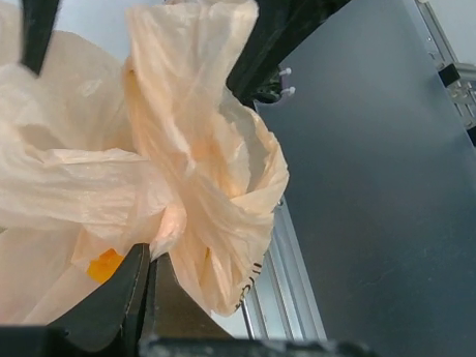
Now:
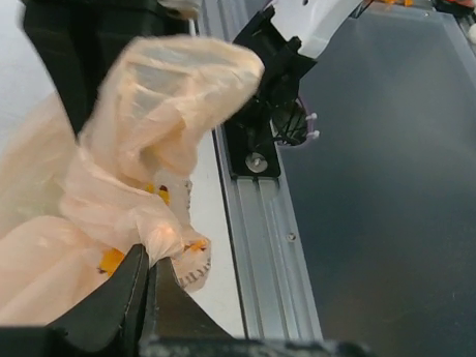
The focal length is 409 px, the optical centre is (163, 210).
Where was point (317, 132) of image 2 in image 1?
[292, 89]
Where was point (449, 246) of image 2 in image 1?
[417, 204]
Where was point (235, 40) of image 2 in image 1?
out of view
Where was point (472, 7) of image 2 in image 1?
out of view
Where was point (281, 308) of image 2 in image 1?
[276, 280]
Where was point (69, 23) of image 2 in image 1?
moved
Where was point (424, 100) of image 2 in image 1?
[384, 58]
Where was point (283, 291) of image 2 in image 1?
[275, 261]
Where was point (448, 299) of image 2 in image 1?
[420, 256]
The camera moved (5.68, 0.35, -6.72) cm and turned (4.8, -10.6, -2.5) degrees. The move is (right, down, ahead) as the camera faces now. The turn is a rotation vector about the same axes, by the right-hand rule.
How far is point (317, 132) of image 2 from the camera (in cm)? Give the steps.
In image 1: (292, 89)
Lens distortion: small
Corrected for the turn = (292, 89) rotated by (-4.8, 10.6, 2.5) degrees = (382, 125)
Shift in x = 382 - 317 = 65 px
Pixels from centre = 382 - 163 = 219 px
Depth = (focal length · move right - pixels from centre · move ahead) / shift = (409 · 5.68 - 219 · (-6.72)) / 65 = (2323.12 - (-1471.68)) / 65 = 3794.8 / 65 = 58.4 cm
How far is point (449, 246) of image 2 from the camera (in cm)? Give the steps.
In image 1: (417, 204)
Lens distortion: small
Corrected for the turn = (417, 204) rotated by (-4.8, 10.6, 2.5) degrees = (538, 255)
Shift in x = 538 - 449 = 89 px
Pixels from centre = 538 - 163 = 375 px
Depth = (focal length · move right - pixels from centre · move ahead) / shift = (409 · 5.68 - 375 · (-6.72)) / 89 = (2323.12 - (-2520)) / 89 = 4843.12 / 89 = 54.4 cm
